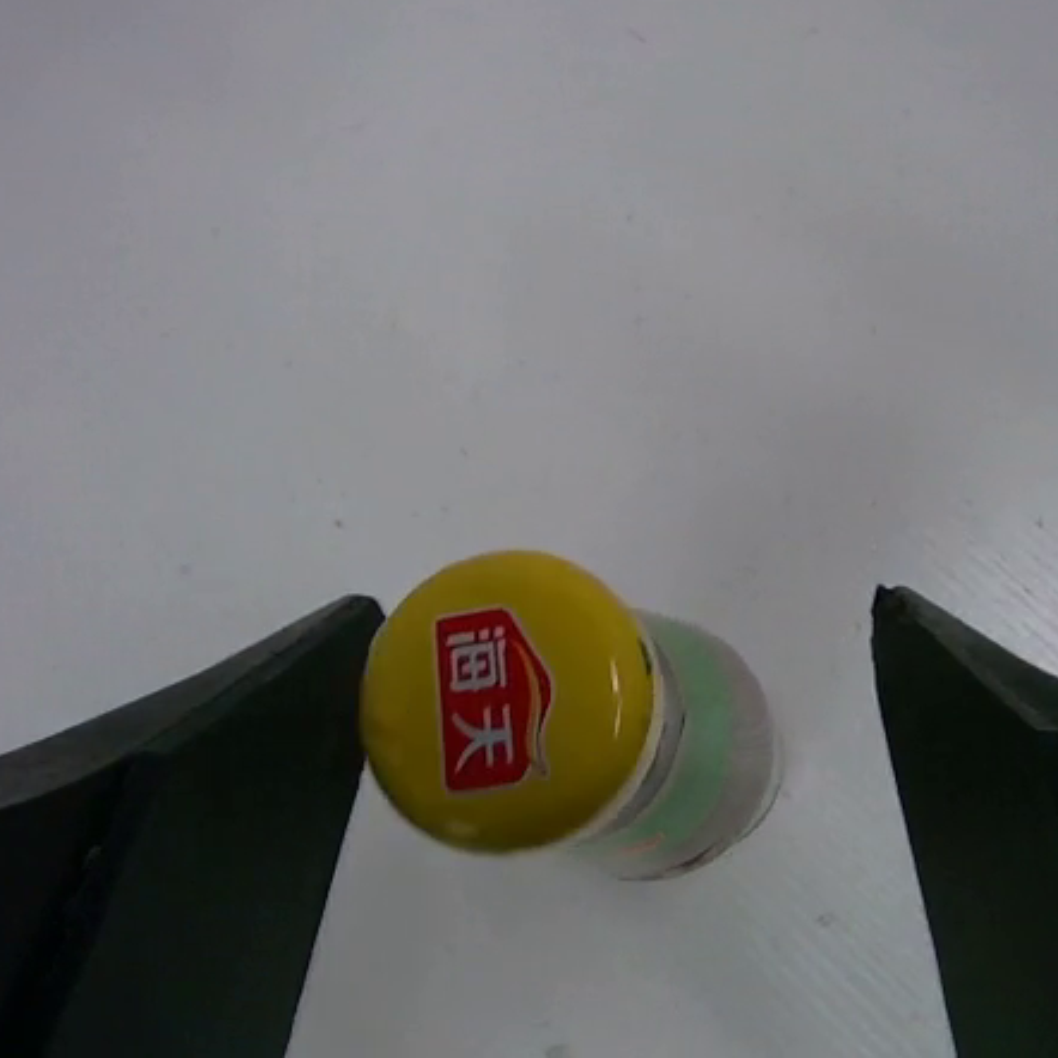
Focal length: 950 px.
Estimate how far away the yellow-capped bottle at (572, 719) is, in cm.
9.9
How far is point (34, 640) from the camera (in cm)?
32.5
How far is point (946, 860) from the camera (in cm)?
11.4
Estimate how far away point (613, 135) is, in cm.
35.5
